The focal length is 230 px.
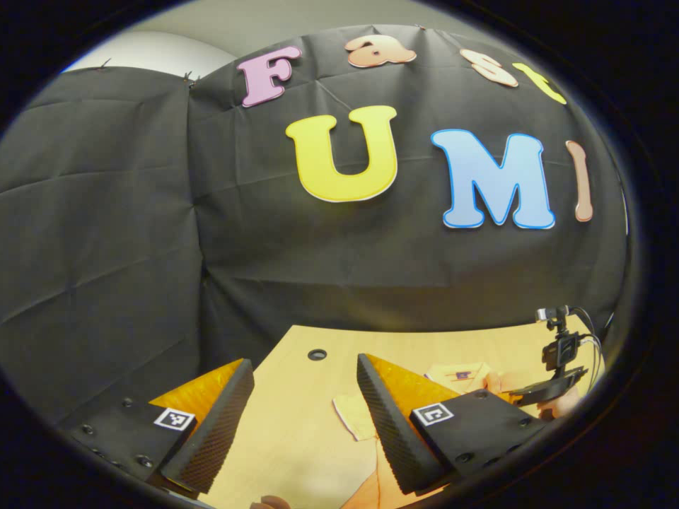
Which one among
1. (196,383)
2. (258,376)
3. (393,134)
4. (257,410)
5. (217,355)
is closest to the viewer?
(196,383)

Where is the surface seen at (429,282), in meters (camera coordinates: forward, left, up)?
(0.705, -0.302, -0.101)

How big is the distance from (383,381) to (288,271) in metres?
0.713

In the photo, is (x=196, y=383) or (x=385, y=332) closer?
(x=196, y=383)

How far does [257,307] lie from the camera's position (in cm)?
84.7

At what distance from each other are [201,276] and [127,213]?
46.3 cm

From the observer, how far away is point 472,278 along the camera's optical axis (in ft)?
2.194

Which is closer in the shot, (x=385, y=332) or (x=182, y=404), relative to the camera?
(x=182, y=404)

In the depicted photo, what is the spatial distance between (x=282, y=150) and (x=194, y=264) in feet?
2.083

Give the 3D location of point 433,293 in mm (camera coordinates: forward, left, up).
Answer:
(706, -321, -142)

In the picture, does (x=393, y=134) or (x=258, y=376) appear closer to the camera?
(x=258, y=376)

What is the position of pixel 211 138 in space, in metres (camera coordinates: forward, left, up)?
(0.757, 0.537, 0.593)

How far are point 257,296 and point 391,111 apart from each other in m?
0.953

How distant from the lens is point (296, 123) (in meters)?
0.696

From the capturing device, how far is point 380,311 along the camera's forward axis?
0.753 metres

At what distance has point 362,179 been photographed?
27.36 inches

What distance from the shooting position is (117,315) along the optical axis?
43.4 cm

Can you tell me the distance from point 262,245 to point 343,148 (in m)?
0.494

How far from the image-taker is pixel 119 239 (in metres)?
0.481

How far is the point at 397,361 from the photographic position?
1.931 feet

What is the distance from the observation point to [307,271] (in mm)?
777

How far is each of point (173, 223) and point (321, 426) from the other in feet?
3.057

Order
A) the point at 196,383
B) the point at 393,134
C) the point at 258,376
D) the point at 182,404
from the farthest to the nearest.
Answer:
the point at 393,134 → the point at 258,376 → the point at 196,383 → the point at 182,404
